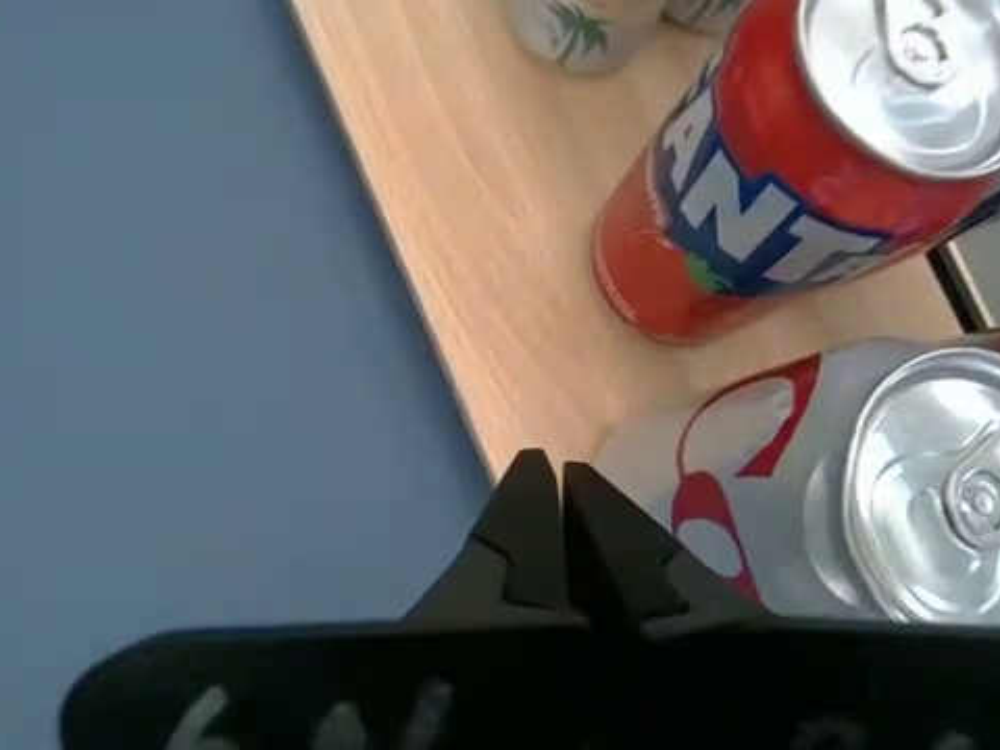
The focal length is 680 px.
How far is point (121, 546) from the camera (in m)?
0.235
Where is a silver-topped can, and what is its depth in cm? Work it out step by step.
Location: (584, 34)
Endpoints: (517, 37), (644, 37)
Size in the image = 644 − 517 = 127 px
True size ≈ 4.6 cm
Distance = focal length × true size / size in the image = 680 × 4.6 / 127 = 24.6 cm
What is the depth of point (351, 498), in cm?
25.2
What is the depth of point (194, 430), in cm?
24.8
